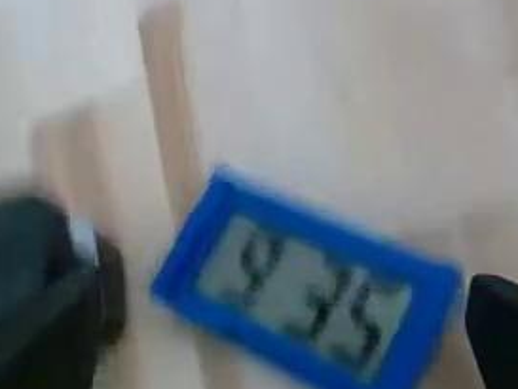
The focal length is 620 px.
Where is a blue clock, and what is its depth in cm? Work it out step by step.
Position in the image: (333, 302)
Endpoints: (185, 226), (434, 356)
Size in the image = sqrt((434 - 185)^2 + (356 - 226)^2) = 281 px
Actual size ≈ 6.2 cm
Depth = focal length * actual size / size in the image = 620 * 6.2 / 281 = 13.7 cm
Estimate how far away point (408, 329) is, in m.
0.12
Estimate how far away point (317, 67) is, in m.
0.17
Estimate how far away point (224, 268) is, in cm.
14.4
